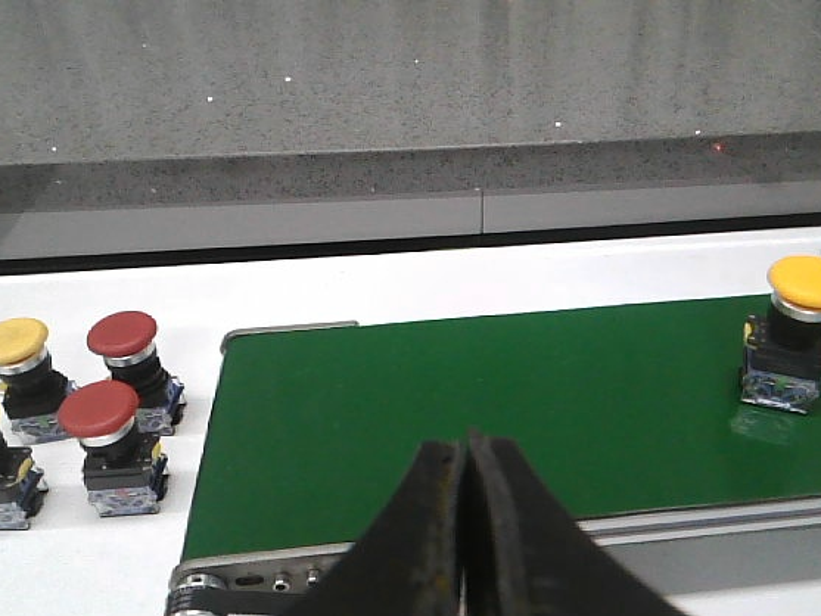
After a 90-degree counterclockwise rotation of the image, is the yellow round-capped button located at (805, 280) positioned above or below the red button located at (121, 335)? above
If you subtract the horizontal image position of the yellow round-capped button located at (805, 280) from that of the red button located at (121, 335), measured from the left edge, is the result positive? no
